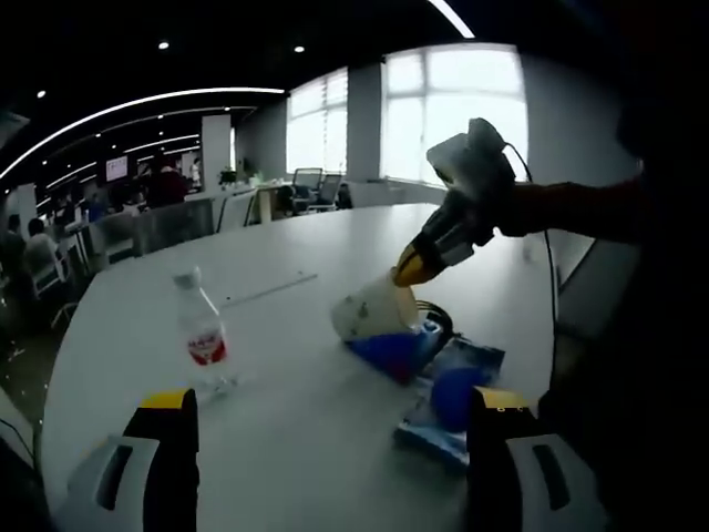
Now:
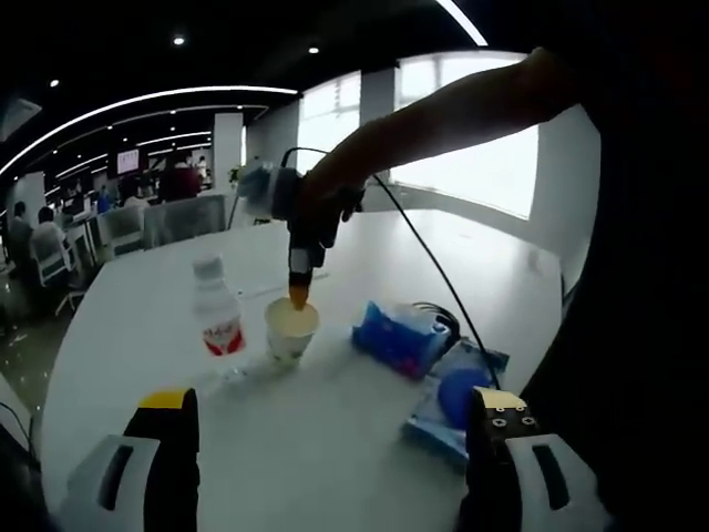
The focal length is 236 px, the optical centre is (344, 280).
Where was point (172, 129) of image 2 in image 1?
[160, 133]
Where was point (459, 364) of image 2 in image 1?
[453, 363]
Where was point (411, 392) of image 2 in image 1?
[403, 397]
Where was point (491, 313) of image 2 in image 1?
[484, 308]
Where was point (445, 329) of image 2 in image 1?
[437, 327]
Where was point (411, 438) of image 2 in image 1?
[404, 445]
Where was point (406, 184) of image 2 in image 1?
[395, 179]
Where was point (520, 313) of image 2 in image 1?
[515, 306]
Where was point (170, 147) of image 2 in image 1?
[158, 152]
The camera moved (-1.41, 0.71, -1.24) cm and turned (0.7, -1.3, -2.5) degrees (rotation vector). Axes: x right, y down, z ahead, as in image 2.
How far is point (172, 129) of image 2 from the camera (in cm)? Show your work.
In image 1: (160, 133)
Lens distortion: too large to triangulate
Depth ≈ 352.1 cm
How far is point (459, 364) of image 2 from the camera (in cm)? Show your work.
In image 1: (453, 363)
Lens distortion: too large to triangulate
Depth ≈ 32.2 cm
